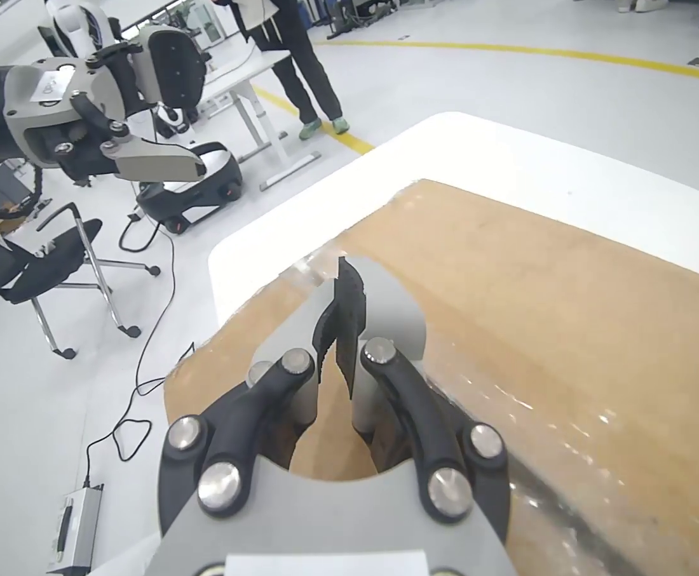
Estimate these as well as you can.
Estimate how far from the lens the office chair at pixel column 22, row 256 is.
About 1.233m.
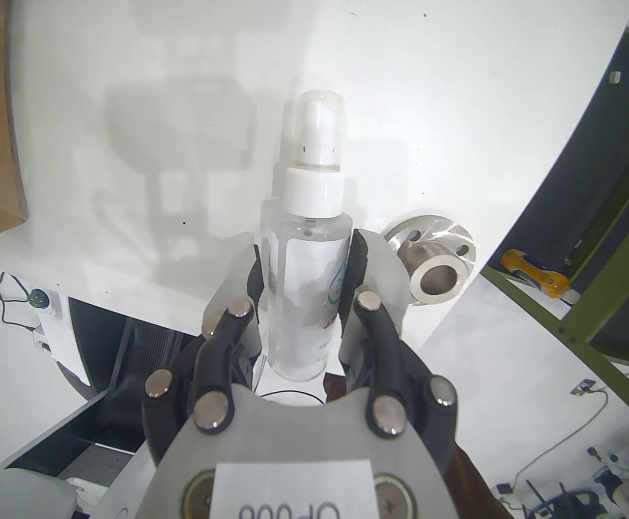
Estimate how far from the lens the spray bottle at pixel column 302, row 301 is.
About 0.104m.
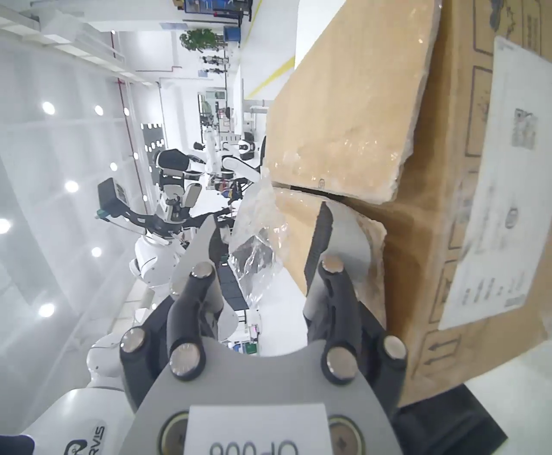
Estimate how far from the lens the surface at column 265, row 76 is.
About 3.200m.
